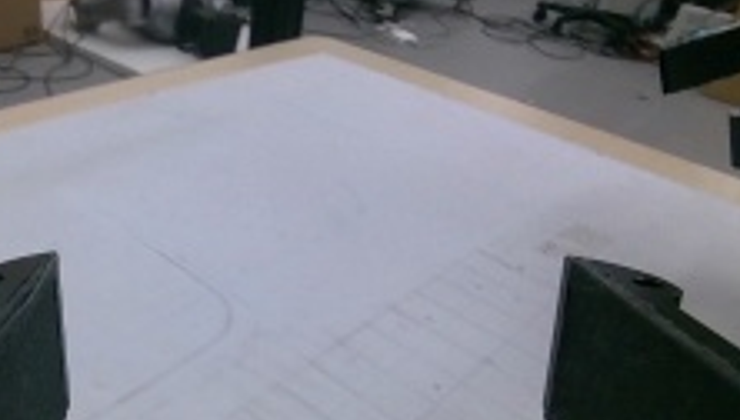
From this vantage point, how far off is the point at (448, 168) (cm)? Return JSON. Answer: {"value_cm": 48.1}
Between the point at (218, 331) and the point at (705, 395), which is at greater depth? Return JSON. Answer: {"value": "point at (218, 331)"}
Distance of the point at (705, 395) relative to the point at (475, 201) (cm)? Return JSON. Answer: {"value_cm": 36.9}
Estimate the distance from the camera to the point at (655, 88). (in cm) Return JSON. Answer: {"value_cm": 296.4}
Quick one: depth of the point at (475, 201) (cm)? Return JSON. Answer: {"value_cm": 44.6}
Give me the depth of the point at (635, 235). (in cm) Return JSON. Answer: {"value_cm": 44.4}
